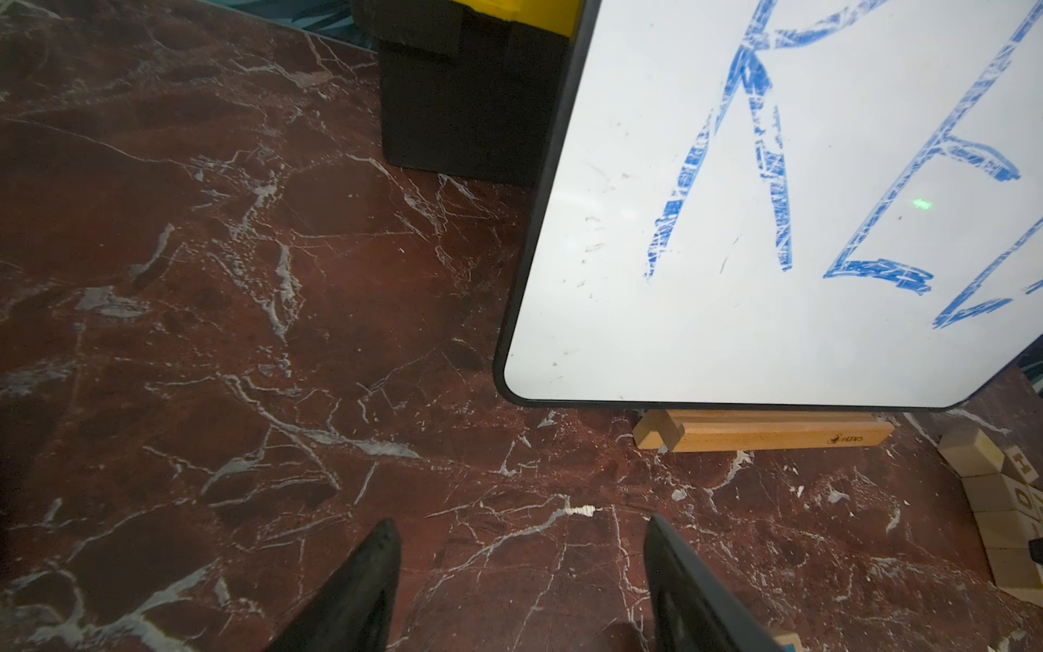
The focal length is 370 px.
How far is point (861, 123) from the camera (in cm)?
14.8
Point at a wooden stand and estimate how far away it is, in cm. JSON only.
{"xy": [690, 431], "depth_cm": 21.1}
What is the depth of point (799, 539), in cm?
27.3
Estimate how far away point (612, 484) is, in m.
0.247
